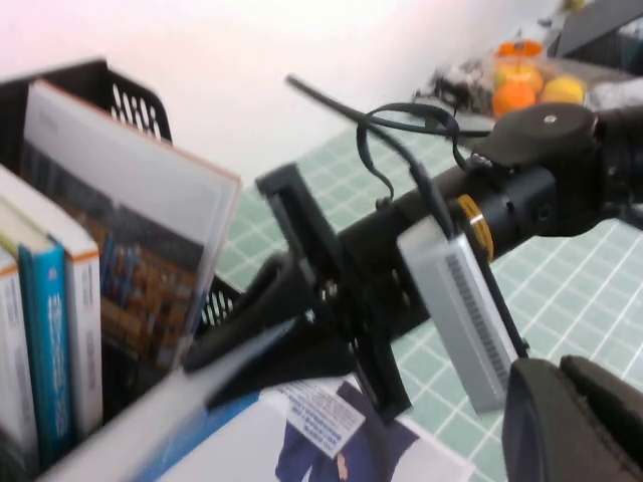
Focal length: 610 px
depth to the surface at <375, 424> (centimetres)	51.4
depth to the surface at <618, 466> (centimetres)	7.8
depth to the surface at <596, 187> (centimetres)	34.3
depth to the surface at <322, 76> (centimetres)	88.1
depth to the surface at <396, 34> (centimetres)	97.6
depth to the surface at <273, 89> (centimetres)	81.2
